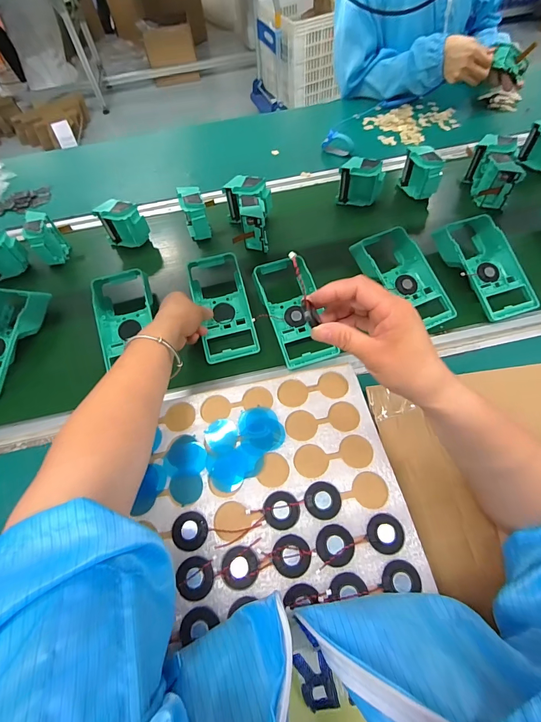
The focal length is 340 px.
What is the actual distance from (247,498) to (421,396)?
19.2 centimetres

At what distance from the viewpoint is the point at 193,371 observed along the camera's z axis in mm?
501

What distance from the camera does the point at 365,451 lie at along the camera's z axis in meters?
0.360

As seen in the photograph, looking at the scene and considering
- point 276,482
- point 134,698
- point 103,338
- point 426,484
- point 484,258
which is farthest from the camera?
point 484,258

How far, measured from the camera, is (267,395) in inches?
15.61

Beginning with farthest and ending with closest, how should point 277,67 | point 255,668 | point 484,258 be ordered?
point 277,67 > point 484,258 > point 255,668

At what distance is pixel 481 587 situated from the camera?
35.2 centimetres

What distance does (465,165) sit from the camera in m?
0.693

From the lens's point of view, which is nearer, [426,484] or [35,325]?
[426,484]

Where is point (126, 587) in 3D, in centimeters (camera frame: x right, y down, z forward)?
(-9.4, 14.8, 22.4)

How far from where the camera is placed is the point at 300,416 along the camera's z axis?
0.381 m

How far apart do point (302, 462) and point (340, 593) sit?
116 millimetres

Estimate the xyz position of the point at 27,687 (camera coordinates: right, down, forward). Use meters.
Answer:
(-0.114, 0.153, 0.161)

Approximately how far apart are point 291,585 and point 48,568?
0.198 metres

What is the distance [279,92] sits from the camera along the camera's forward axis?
7.431ft

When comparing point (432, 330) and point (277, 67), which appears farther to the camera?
point (277, 67)

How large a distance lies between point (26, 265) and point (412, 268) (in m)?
0.706

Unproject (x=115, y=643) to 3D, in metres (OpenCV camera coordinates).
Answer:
(-0.087, 0.158, 0.192)

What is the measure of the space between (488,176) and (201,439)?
69.6 cm

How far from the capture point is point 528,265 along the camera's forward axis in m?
0.648

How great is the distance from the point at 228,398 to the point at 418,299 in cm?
34.2

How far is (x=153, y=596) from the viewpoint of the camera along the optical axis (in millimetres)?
246

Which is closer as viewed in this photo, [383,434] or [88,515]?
[88,515]
